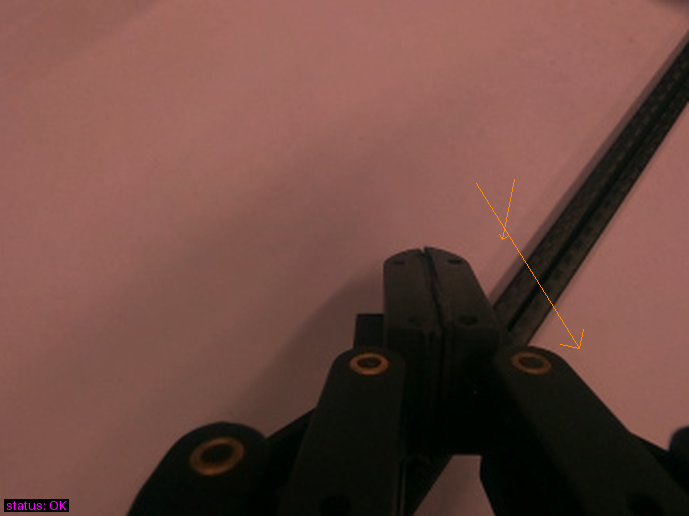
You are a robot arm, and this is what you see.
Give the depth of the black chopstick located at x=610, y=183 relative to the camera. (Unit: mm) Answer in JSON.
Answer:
{"answer_mm": 124}
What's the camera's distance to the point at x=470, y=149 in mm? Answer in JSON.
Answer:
{"answer_mm": 127}
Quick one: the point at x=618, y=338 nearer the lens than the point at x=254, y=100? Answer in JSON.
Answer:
{"answer": true}
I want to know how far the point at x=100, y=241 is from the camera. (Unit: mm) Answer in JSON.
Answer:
{"answer_mm": 124}
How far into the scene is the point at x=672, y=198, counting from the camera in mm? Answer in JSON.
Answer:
{"answer_mm": 121}
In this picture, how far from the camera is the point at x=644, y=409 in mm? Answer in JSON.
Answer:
{"answer_mm": 107}
